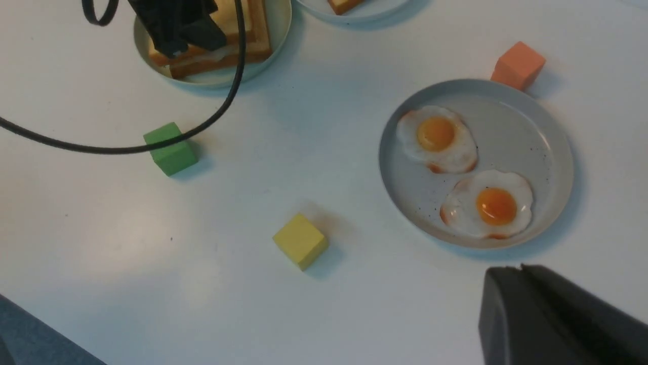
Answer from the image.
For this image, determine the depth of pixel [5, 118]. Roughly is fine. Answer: 52 centimetres.
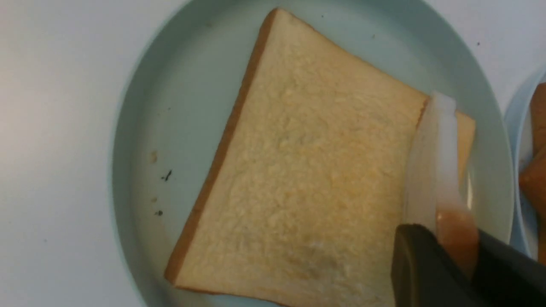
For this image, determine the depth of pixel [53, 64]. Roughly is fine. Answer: 15 centimetres.
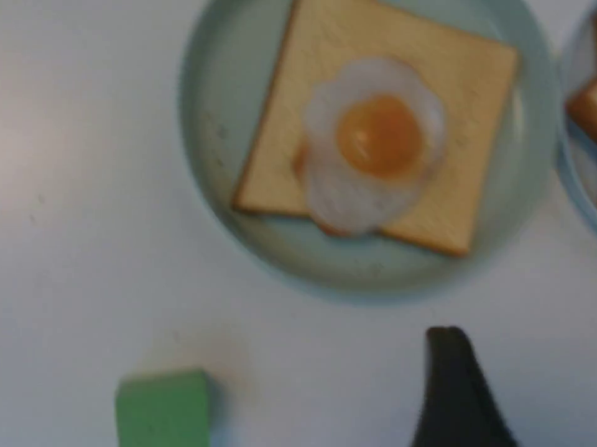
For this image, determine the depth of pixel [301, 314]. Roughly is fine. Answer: 27 centimetres.
